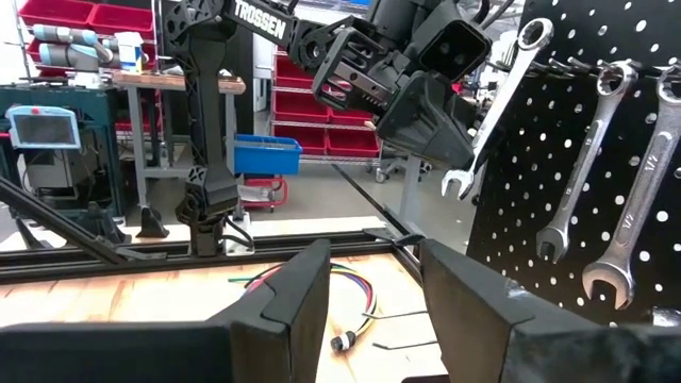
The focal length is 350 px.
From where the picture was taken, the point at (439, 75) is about 28.8 centimeters away.
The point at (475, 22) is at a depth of 28.5 centimeters.
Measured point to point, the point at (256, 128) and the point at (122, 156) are 137.4 centimeters apart.
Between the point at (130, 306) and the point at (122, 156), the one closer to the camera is the point at (130, 306).
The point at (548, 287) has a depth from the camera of 26.5 centimeters.
